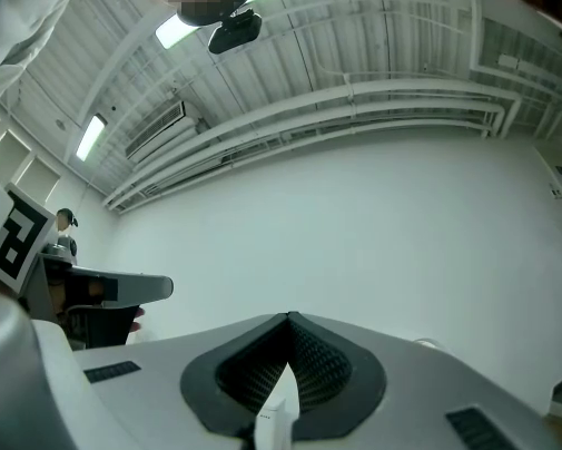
Depth of the spot at pixel [276, 153] from the viewer, in cm? No need to be exact. Write numbers in words. -> One hundred fifty-two centimetres.
Is the spot at pixel [341, 270] or is the spot at pixel [171, 114] the farther one from the camera? -> The spot at pixel [171, 114].
In this picture, how far from the camera is the spot at pixel [299, 135], in cm? No need to be exact. Write numbers in words. -> One hundred fifty centimetres.
Checking: how far is the spot at pixel [243, 240] from my camera right now, in cm? No need to be exact. Write numbers in words. -> One hundred twenty-six centimetres.
Please determine how far apart the spot at pixel [299, 135] and the spot at pixel [259, 235] are. I need it in cm. No need to be exact. Write numbers in words. -> One hundred three centimetres.
How far from the camera would you say the spot at pixel [267, 247] is, in cm? No need to be exact. Write numbers in words. -> One hundred fifteen centimetres.
In this picture, how far from the camera is the spot at pixel [259, 235], in cm? No need to be exact. Write numbers in words. -> One hundred twenty-three centimetres.
